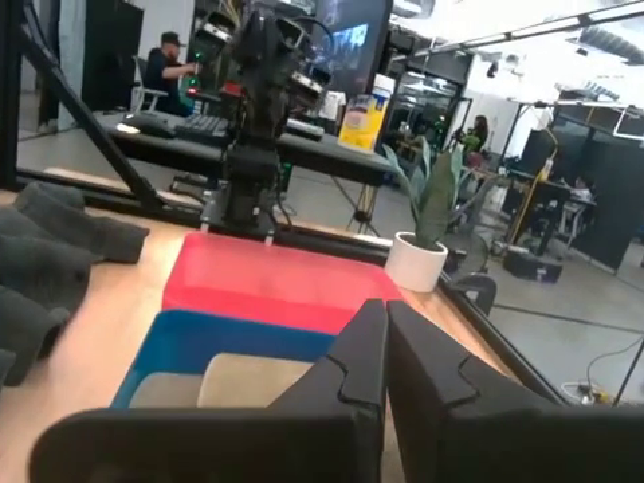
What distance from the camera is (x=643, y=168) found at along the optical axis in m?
3.700

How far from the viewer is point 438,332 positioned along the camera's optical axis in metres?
0.084

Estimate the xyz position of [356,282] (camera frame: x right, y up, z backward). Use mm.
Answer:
(47, -55, -589)

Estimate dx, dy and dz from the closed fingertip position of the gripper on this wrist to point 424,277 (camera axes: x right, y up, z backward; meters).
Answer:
(0.155, -0.040, -0.610)

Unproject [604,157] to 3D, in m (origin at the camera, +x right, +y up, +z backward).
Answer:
(2.703, 0.803, -3.982)

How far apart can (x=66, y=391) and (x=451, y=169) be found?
552 mm

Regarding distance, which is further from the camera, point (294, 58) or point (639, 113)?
point (639, 113)

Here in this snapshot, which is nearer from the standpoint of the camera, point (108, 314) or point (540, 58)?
point (108, 314)

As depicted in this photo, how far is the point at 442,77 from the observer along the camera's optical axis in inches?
181.11

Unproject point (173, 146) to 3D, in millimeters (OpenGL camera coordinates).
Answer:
(-348, 224, -1050)

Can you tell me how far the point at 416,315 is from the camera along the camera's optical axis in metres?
0.093

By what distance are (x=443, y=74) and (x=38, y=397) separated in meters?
5.020

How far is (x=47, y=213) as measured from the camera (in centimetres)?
51.1

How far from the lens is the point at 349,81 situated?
112.5 centimetres

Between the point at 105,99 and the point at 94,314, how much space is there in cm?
406.8

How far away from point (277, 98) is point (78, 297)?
34.9 centimetres

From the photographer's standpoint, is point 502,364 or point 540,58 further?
point 540,58

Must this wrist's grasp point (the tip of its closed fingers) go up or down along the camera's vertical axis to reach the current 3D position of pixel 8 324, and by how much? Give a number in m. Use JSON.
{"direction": "down", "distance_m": 0.040}

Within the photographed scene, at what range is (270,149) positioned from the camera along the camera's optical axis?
716mm

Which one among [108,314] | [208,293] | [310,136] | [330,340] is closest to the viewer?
[330,340]

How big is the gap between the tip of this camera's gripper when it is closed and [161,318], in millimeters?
268

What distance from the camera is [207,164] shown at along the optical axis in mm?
1066

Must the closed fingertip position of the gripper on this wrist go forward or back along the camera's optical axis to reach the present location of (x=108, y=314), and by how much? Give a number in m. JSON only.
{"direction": "forward", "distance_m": 0.329}

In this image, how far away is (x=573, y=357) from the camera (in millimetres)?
2652

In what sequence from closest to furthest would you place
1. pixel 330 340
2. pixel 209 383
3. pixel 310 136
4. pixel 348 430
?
pixel 348 430 < pixel 209 383 < pixel 330 340 < pixel 310 136

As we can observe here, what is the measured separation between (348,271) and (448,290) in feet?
0.765

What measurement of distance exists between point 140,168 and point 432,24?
14.544ft
